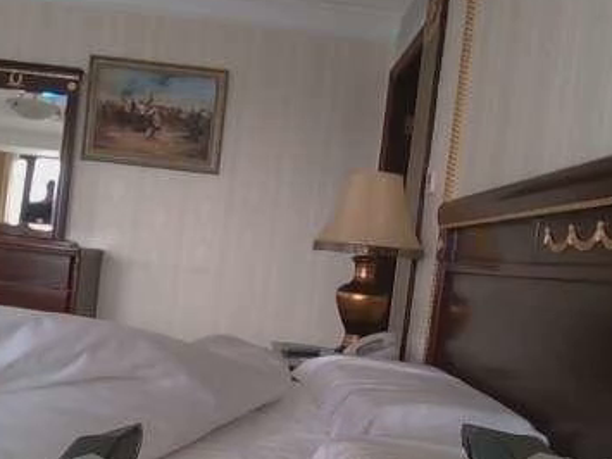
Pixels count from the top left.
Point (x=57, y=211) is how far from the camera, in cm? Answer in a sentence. Relative to the camera, point (x=57, y=211) sits at a depth of 384.6 centimeters.
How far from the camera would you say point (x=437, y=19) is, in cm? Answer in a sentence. The range from the camera to point (x=437, y=19) is 293.7 centimeters.
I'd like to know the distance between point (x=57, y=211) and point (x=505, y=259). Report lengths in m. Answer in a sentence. Point (x=57, y=211) and point (x=505, y=259) are 2.896 meters apart.
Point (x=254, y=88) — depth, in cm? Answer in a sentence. The camera sees point (x=254, y=88) at a depth of 400.1 centimeters.
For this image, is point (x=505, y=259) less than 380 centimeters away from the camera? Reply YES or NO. YES
